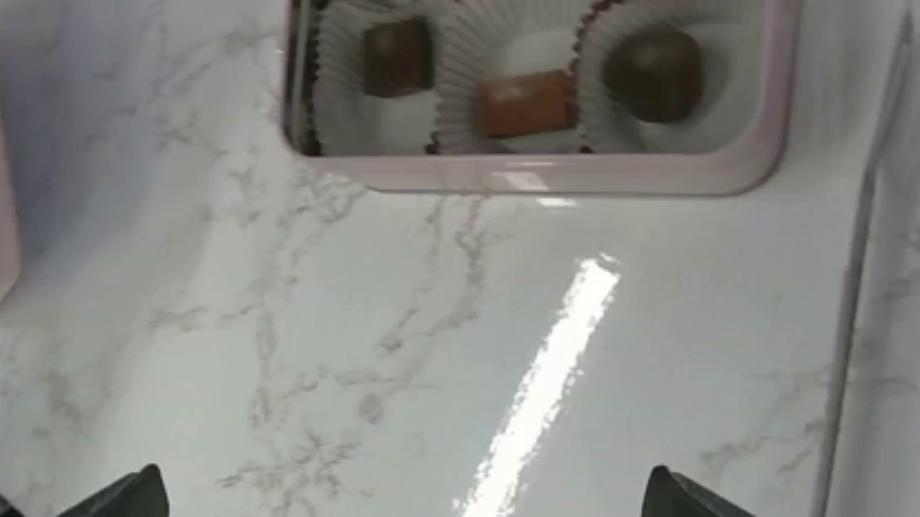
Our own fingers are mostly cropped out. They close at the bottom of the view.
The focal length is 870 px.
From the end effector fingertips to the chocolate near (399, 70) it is 24.9 cm.
